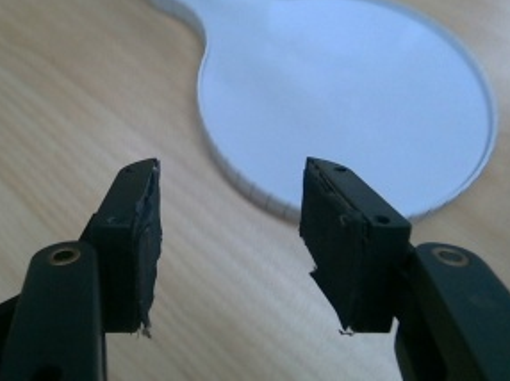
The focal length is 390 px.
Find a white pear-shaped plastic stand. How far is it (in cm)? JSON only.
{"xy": [339, 82], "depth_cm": 23.2}
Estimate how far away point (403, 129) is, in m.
0.21
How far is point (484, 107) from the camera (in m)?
0.22
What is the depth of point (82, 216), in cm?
21.1
